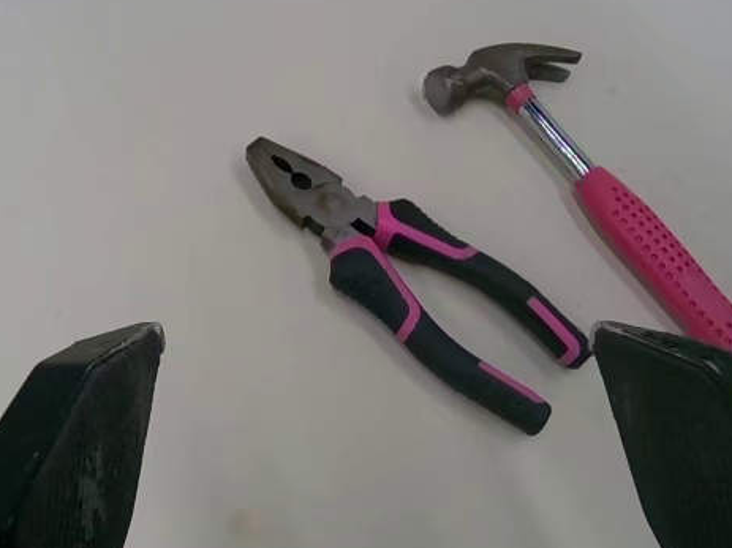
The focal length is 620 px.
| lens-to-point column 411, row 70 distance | 30.2 cm. |
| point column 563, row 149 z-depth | 28.5 cm. |
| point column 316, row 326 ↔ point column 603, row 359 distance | 14.7 cm. |
